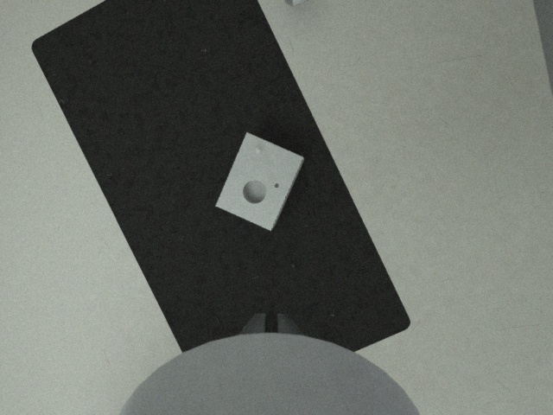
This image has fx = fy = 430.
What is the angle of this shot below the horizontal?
about 84 degrees
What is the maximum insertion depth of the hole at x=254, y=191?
about 1.6 centimeters
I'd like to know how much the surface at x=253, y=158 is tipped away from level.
about 0 degrees
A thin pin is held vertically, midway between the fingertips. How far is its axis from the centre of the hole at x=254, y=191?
about 5.5 centimeters
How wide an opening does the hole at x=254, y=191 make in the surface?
about 2.2 centimeters
